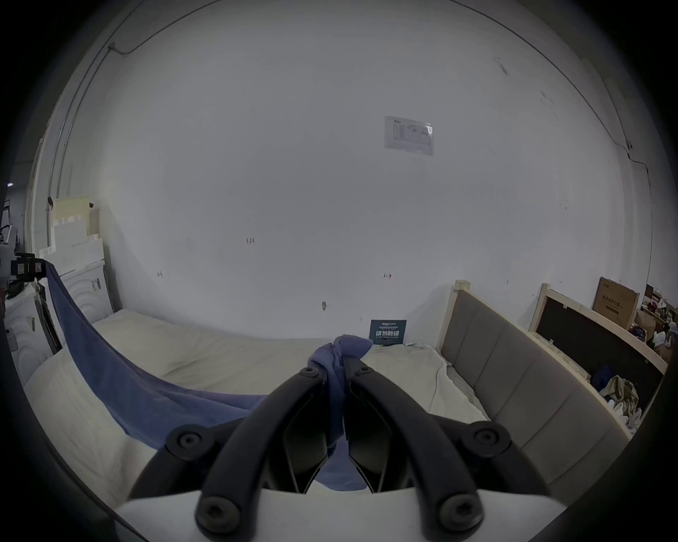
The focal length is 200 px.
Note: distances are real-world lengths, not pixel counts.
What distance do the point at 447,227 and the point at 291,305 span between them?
79.9cm

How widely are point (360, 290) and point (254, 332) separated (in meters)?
0.575

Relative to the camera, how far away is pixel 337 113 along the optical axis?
2.240 feet

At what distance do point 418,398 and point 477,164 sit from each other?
1.030m

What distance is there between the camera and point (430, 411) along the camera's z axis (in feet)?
1.599

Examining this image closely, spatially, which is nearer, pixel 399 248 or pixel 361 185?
pixel 361 185

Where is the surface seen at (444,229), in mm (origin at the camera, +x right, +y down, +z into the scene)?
(471, -188, 809)

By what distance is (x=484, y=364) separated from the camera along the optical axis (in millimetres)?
509

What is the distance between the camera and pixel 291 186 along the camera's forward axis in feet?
2.518

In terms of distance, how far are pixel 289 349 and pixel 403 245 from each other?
672mm

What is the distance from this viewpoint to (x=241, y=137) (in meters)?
0.700

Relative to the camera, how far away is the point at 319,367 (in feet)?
0.309

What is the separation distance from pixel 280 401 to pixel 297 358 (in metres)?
0.786

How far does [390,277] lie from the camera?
865mm

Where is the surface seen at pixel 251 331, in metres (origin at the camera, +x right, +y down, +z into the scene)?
(-0.446, 0.307, 0.932)

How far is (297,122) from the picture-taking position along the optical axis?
2.272ft

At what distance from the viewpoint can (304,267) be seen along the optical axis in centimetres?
85.3

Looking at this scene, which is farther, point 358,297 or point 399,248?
point 358,297

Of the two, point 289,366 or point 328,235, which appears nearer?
point 289,366

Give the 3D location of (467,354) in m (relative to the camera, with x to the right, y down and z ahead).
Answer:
(0.487, 0.314, 0.620)

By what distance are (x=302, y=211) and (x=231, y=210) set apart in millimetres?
331
